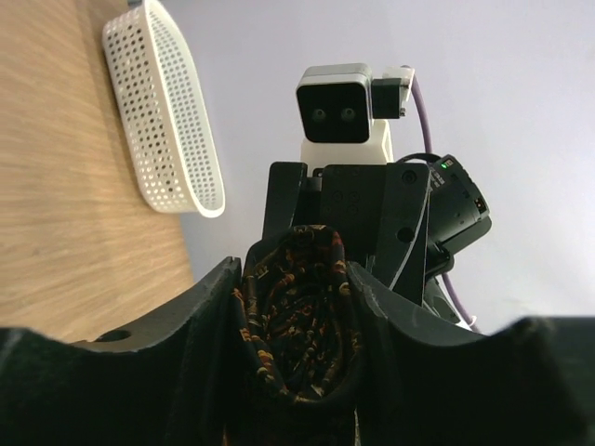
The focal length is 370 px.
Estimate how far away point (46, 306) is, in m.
0.32
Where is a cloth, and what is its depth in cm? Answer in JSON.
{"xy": [298, 329], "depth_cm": 12.2}
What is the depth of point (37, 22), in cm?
40.3
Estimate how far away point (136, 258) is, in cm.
50.6
